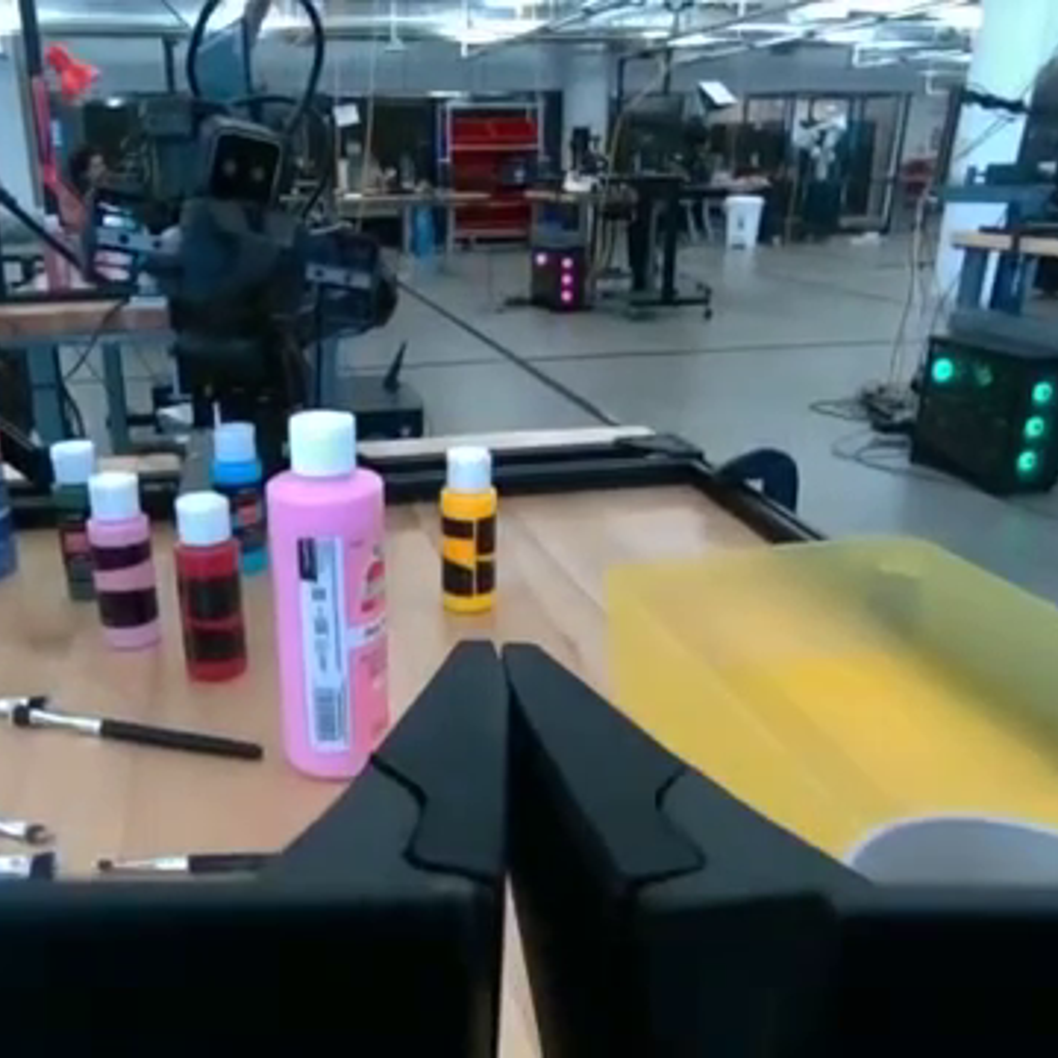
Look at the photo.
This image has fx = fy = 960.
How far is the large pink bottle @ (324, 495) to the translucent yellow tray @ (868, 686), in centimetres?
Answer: 31.1cm.
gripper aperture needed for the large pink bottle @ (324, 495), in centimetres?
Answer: 4.6cm.
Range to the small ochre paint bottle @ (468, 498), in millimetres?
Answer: 564mm.
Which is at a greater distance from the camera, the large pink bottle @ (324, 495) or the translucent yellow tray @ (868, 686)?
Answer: The translucent yellow tray.
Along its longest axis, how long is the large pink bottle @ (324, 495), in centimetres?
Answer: 16.4cm.
